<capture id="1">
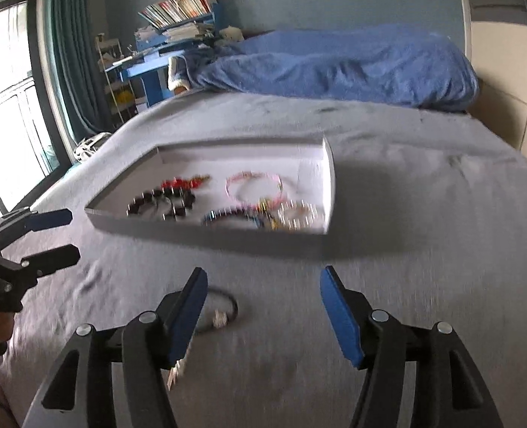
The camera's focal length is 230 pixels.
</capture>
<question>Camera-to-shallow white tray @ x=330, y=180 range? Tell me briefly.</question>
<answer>Looks like 22.5 centimeters.</answer>
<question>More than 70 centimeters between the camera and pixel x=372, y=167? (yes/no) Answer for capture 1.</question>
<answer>no</answer>
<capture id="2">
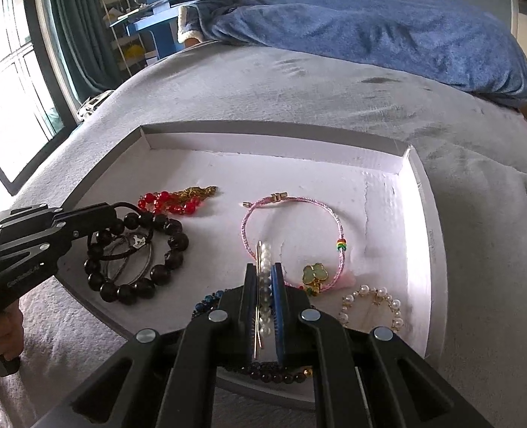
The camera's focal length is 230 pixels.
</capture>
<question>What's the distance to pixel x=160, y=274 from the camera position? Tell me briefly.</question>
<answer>Roughly 13.7 centimeters.</answer>
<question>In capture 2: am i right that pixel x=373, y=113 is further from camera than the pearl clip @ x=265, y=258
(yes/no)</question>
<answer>yes</answer>
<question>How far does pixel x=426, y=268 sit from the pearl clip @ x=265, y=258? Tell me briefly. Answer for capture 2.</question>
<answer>Best guess: 10.0 centimeters.</answer>
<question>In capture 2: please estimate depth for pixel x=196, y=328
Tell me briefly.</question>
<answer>Estimated at 7.1 centimeters.</answer>
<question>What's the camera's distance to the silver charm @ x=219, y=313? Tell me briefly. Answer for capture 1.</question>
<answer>Roughly 16.0 centimeters.</answer>
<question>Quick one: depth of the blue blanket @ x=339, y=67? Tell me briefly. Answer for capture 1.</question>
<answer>Its depth is about 75.2 centimeters.</answer>
